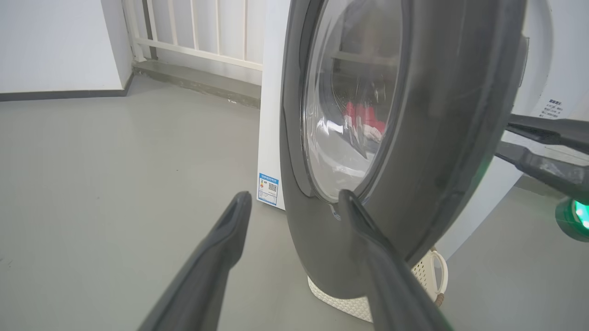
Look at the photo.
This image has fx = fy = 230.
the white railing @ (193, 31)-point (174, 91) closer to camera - the white railing @ (193, 31)
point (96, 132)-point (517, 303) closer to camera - point (517, 303)
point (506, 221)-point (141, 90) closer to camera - point (506, 221)
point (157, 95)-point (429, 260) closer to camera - point (429, 260)
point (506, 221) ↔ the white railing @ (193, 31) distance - 167.6 cm
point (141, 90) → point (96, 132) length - 51.9 cm
